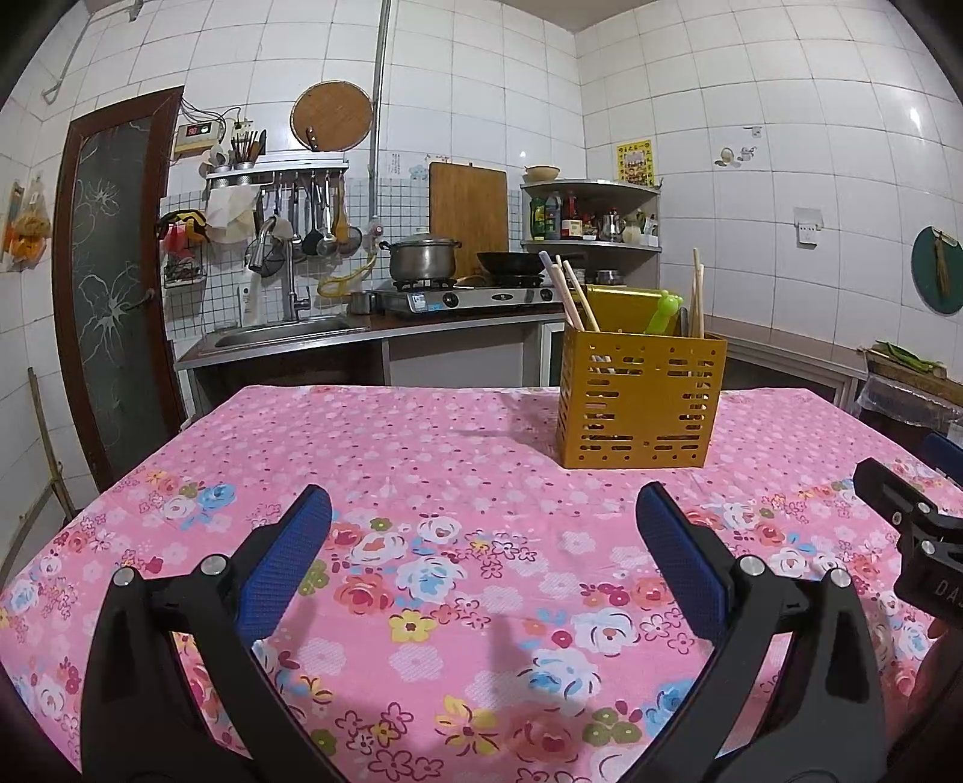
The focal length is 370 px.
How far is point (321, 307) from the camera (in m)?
1.413
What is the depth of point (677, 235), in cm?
163.6
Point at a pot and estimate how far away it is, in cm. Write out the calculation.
Pixel: (421, 256)
Opposite edges: (389, 261), (454, 256)
Apparent size = sqrt((454 - 389)**2 + (261 - 256)**2) = 65 px
Real size ~ 23.5 cm
Depth = focal length * real size / apparent size = 370 * 23.5 / 65 = 133.8 cm
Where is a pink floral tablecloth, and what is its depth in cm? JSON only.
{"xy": [421, 457], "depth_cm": 35.2}
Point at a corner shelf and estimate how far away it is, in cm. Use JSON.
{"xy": [590, 214], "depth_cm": 181.0}
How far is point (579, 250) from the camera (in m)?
1.958
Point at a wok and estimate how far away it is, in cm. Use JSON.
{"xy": [512, 261], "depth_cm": 146.4}
